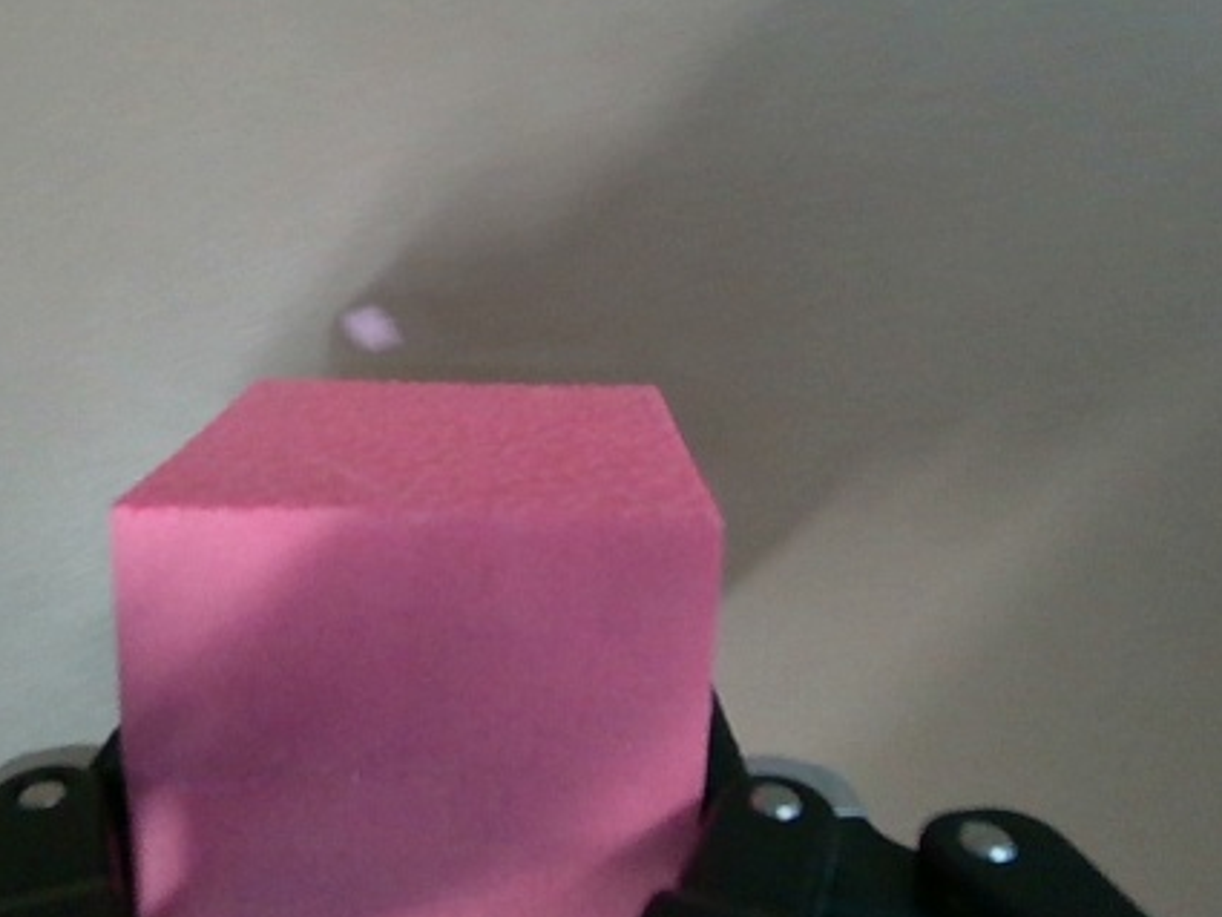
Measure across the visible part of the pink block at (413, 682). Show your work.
Physical span ~ 5.8 cm
Opposite edges: (122, 682), (708, 682)
Span in pixels = 708 - 122 = 586 px
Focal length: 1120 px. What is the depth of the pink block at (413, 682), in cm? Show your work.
Distance = focal length * physical span / span in pixels = 1120 * 5.8 / 586 = 11.1 cm
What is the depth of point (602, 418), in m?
0.150
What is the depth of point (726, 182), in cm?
19.0
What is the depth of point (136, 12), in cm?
18.9
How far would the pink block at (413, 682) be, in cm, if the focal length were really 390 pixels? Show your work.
Distance = focal length * physical span / span in pixels = 390 * 5.8 / 586 = 3.9 cm
